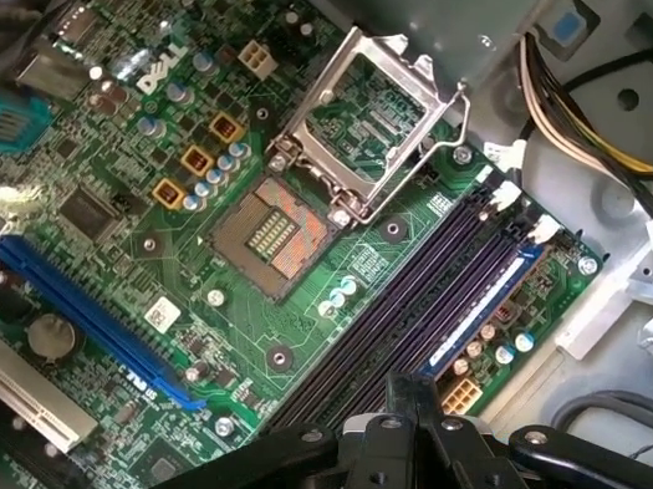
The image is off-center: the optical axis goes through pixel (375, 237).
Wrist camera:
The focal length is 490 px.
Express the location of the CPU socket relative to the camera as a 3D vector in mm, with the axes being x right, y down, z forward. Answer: -46, -1, 213
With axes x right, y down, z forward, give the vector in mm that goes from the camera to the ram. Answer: 42, 26, 185
